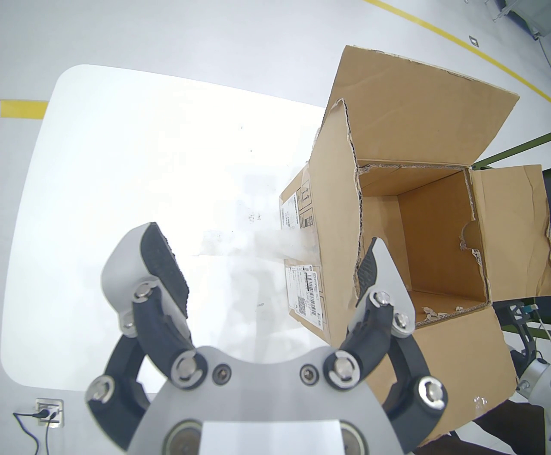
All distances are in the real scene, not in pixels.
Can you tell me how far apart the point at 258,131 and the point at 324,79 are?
1158 millimetres

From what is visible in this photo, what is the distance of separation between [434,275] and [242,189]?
0.428 m

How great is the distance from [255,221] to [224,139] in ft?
0.586

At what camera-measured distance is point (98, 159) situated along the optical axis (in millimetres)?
354

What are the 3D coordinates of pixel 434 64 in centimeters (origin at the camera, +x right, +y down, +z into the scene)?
(137.9, -136.4, 155.1)

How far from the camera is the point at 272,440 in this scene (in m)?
0.046

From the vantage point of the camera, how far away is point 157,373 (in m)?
0.328

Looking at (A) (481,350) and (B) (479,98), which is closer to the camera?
(B) (479,98)

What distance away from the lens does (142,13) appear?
102.7 centimetres

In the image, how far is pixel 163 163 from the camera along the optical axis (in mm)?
380

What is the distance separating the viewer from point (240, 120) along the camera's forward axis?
1.395 ft

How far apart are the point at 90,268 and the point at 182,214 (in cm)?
17.3

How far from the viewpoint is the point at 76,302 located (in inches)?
12.45

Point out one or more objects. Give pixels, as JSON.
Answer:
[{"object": "box", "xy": [335, 213]}]

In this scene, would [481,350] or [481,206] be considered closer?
[481,350]

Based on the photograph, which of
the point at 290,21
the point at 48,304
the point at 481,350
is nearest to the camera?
the point at 481,350

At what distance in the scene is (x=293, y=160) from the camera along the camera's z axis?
440 millimetres

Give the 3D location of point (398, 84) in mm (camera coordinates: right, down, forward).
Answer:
(142, -159, 213)
